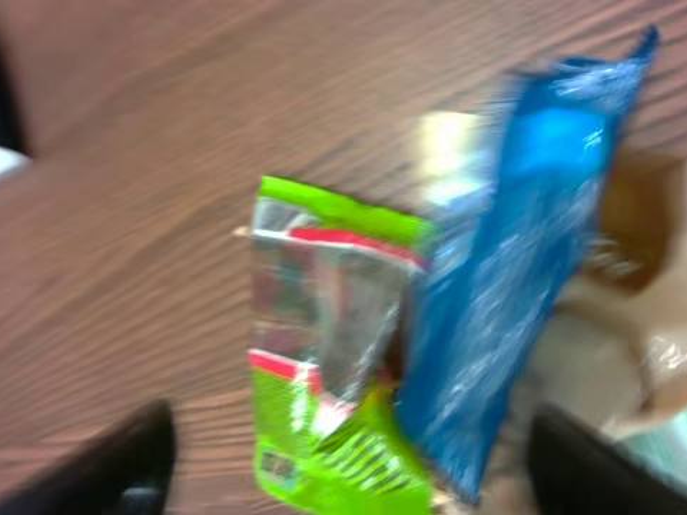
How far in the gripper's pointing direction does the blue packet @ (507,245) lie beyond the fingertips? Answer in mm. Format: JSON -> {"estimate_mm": 83}
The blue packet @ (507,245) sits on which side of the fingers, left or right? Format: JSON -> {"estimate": "right"}
